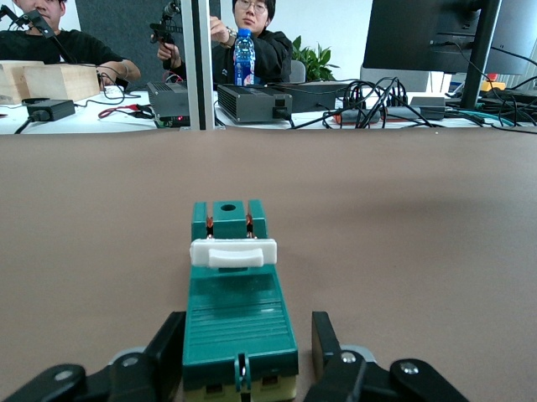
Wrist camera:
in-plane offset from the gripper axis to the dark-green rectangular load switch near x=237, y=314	Left by 0.3 cm, then up by 2.1 cm.
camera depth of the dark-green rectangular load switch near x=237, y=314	13.0 cm.
